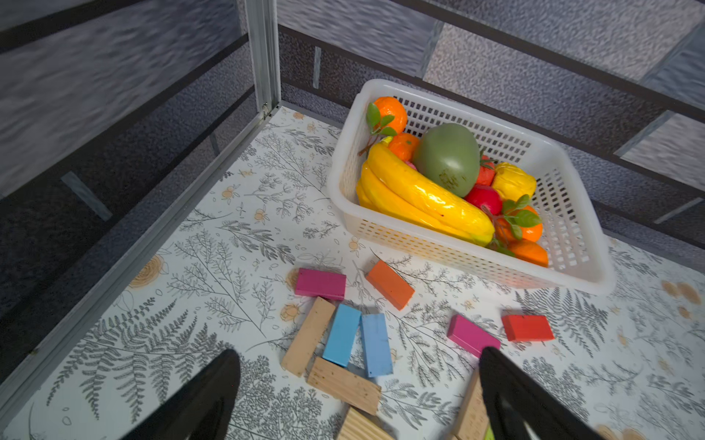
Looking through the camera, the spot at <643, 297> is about 16.2 in away.
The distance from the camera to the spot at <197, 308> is 10.8 in.
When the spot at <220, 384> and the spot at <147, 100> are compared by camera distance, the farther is the spot at <147, 100>.
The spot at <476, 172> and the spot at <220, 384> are 13.3 in apart.
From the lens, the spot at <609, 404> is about 12.2 in away.
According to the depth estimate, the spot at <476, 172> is 12.9 in from the camera.
